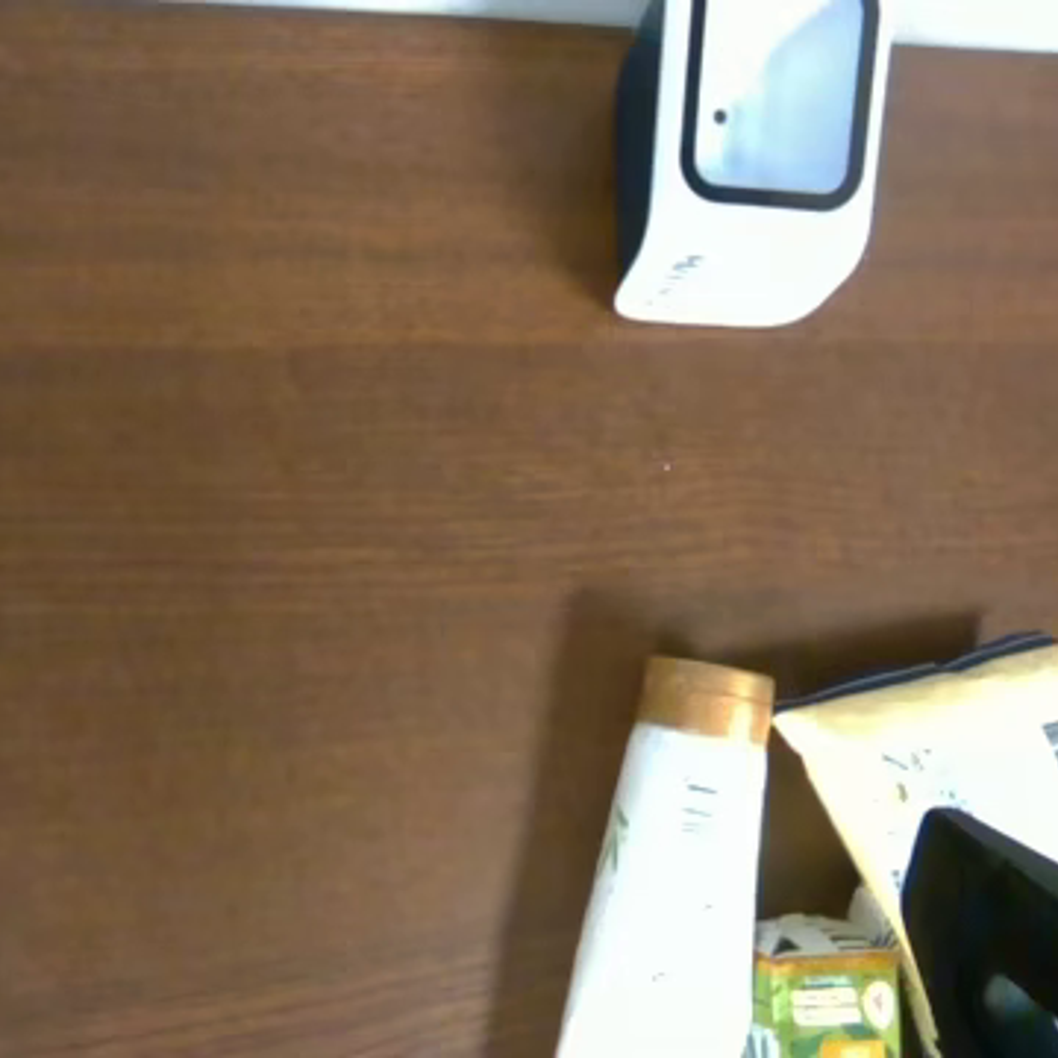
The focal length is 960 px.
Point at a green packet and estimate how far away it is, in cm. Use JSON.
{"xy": [824, 965], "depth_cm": 33.9}
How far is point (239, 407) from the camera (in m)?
0.375
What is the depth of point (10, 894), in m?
0.335
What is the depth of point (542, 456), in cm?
39.3
